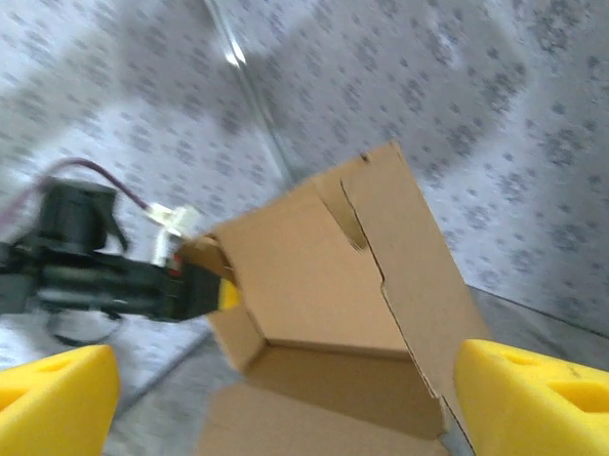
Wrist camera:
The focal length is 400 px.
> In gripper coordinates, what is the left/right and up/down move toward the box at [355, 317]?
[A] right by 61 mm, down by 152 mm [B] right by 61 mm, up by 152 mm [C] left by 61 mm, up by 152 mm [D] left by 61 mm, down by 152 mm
A
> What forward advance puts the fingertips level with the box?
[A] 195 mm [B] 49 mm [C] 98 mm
A
